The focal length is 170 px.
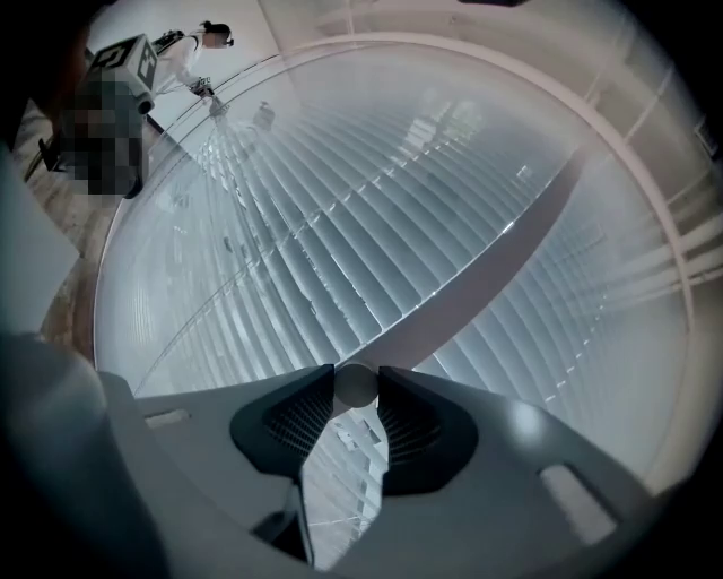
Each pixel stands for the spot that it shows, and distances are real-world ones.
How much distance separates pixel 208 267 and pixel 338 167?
9.60 inches

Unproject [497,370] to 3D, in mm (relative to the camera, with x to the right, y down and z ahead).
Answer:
(124, 77, 121)

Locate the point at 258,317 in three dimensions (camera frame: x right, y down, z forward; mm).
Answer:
(-117, 37, 177)

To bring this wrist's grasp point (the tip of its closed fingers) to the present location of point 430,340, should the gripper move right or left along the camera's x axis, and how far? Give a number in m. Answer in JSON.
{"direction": "right", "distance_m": 0.062}

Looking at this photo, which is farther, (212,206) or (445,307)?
(212,206)

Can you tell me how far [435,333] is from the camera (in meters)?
0.13

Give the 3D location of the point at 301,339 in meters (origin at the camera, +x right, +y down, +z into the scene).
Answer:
(-0.060, 0.055, 0.162)

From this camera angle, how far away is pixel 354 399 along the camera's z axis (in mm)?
102

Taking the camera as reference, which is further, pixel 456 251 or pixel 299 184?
pixel 299 184

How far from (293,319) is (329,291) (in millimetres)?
49

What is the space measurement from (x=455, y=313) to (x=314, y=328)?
12.9 cm

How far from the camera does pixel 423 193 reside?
0.18m

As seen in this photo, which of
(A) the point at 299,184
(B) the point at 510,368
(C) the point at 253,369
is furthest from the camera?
(A) the point at 299,184

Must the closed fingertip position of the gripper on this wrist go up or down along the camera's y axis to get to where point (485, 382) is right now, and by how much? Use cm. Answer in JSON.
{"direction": "down", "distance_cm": 3.4}

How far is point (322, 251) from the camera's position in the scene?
184 millimetres

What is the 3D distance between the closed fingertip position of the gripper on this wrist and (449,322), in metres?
0.08

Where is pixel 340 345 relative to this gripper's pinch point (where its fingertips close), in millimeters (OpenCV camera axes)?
(-12, 3, 47)

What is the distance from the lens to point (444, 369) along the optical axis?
0.418 feet

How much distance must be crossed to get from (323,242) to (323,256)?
17 millimetres

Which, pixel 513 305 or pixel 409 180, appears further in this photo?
pixel 409 180

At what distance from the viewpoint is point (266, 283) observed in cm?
18.6

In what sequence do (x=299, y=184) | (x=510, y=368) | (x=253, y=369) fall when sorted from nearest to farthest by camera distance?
(x=510, y=368), (x=253, y=369), (x=299, y=184)

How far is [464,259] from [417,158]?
0.15m

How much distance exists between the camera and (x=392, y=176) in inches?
7.63

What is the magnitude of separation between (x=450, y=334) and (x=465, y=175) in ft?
0.65

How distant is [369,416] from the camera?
0.411ft

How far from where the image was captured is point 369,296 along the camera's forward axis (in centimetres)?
16.2
